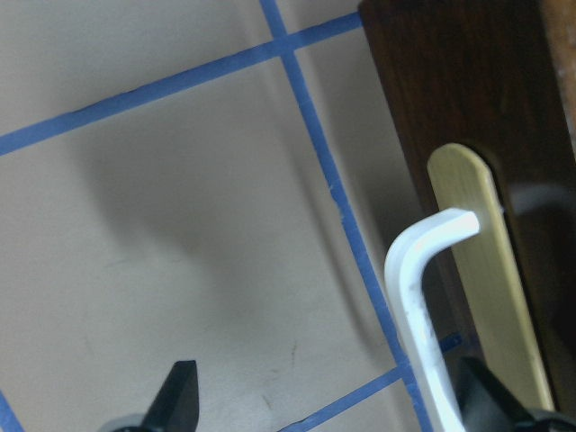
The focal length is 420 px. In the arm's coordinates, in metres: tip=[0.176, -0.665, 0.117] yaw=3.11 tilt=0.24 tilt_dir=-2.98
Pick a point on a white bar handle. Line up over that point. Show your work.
White bar handle: pixel (448, 227)
Spot straight below the gripper: (267, 293)
Error right in the image: about 0.050 m
Error up in the image: about 0.053 m
Image right, in the arm's axes = (cos(yaw), sin(yaw)) = (cos(3.11), sin(3.11)) = (-1.000, 0.032)
Image up, in the arm's axes = (-sin(yaw), cos(yaw)) = (-0.032, -1.000)
Move = error right * image right + error up * image up = 0.050 * (-1.000, 0.032) + 0.053 * (-0.032, -1.000) = (-0.052, -0.051) m
New position = tip + move = (0.176, -0.665) + (-0.052, -0.051) = (0.124, -0.716) m
Distance to move = sqrt((-0.052)^2 + (-0.051)^2) = 0.073 m
Lined up already (within 0.02 m)? 0.073 >= 0.02, so no
